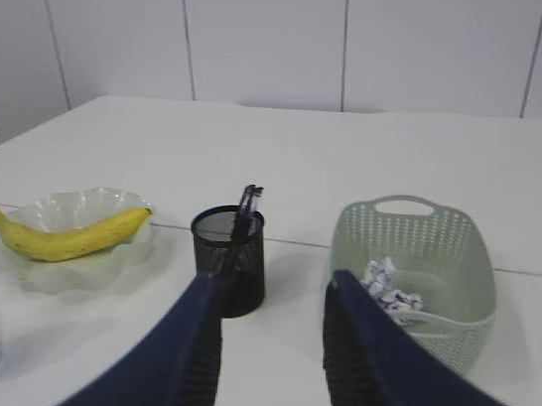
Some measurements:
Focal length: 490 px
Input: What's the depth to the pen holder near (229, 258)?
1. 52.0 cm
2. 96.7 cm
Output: 1
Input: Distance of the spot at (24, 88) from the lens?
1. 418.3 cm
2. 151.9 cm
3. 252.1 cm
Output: 2
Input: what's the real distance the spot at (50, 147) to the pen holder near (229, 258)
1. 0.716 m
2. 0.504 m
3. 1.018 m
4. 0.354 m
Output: 1
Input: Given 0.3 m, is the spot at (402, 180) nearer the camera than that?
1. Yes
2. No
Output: 2
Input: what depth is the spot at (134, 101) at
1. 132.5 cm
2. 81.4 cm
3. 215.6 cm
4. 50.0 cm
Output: 1
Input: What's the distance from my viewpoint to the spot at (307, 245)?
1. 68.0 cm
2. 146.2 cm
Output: 1
